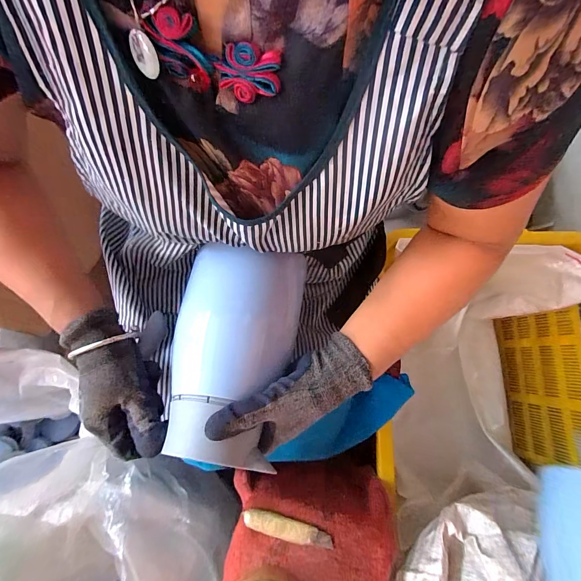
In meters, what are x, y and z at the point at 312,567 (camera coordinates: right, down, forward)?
(0.027, 0.344, 0.387)

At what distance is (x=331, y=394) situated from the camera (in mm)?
286

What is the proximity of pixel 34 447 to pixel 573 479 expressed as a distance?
975 millimetres

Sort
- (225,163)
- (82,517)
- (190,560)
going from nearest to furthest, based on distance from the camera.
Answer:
(225,163) → (82,517) → (190,560)

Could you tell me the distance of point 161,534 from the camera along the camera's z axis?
45.8cm

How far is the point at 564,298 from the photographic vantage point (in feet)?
2.077

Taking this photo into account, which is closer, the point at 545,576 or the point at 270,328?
the point at 270,328

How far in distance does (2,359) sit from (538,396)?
1.069 metres

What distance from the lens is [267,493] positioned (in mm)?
417

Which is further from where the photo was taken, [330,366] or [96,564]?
[96,564]

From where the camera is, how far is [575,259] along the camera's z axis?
0.579m

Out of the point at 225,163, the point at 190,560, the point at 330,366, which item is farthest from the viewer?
the point at 190,560

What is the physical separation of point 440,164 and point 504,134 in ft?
0.153

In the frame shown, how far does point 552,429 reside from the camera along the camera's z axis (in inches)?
25.73

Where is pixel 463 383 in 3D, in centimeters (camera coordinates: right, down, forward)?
(42.9, 23.0, 77.3)

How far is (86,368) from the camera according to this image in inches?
11.51

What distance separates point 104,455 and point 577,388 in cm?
84.7

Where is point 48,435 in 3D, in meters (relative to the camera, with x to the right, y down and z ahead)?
(-0.560, 0.335, 0.723)

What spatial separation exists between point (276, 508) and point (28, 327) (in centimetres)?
44.8

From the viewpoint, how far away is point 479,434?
715mm

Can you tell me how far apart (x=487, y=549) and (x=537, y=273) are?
516mm

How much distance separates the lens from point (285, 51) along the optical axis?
0.163 metres

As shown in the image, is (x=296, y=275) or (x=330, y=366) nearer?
(x=330, y=366)
